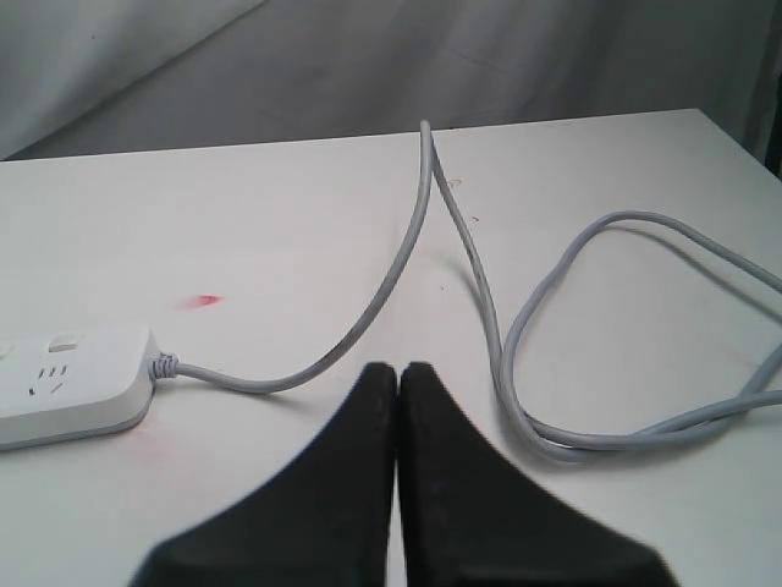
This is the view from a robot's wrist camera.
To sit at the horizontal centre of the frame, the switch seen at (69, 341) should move right.
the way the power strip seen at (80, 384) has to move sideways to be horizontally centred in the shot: right.
